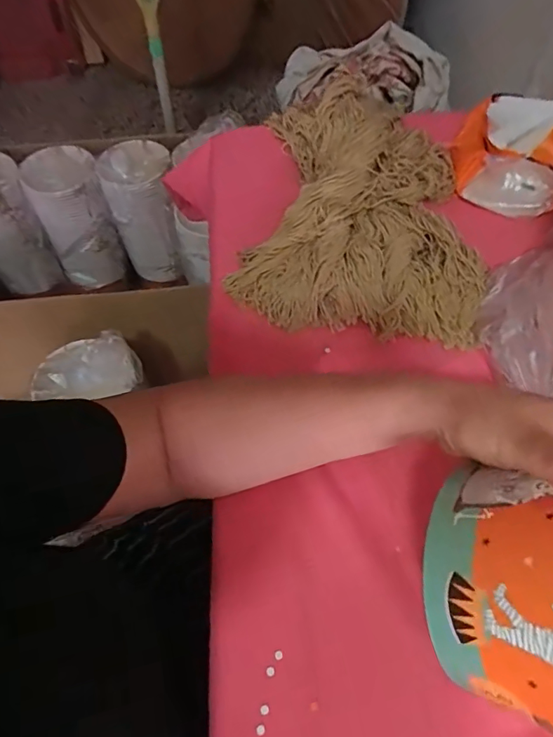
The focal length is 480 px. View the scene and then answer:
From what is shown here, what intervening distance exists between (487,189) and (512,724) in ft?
1.658

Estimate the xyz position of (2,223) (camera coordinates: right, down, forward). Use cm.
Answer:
(-60.5, -32.0, 105.2)

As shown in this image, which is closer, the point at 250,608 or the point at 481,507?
the point at 481,507

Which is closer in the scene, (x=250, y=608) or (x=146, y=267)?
(x=250, y=608)

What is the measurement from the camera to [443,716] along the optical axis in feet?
0.982

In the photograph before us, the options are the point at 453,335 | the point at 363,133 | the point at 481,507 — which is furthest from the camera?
the point at 363,133

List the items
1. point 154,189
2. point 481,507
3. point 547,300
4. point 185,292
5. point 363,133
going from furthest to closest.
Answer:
point 154,189 → point 185,292 → point 363,133 → point 547,300 → point 481,507

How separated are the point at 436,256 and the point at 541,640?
36.2 centimetres

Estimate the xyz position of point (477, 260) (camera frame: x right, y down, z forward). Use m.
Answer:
(0.203, -0.109, 0.481)

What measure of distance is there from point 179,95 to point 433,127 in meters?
1.717

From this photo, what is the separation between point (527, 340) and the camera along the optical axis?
0.396 metres

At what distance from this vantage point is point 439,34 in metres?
1.146

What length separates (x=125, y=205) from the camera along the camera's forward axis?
1.077 metres

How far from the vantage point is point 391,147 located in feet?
1.744

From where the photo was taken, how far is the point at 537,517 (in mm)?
217

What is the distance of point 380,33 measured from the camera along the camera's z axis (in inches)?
42.11

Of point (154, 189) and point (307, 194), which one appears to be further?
point (154, 189)

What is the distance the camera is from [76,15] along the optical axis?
5.928ft

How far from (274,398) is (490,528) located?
0.148m

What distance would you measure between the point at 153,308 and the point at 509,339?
0.663 metres

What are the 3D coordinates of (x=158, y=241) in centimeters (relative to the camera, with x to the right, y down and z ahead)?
(-29.1, -31.2, 117.3)

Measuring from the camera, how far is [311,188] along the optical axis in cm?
48.5

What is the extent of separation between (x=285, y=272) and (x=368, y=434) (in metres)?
0.211
